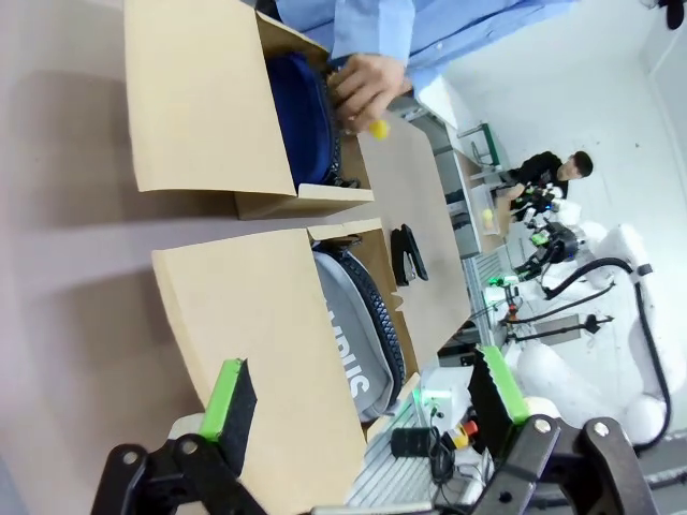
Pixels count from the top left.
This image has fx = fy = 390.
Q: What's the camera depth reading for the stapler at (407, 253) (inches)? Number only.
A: 30.6
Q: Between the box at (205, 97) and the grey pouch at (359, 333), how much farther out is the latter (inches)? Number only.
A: 5.1
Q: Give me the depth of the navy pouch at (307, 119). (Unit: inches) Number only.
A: 17.7
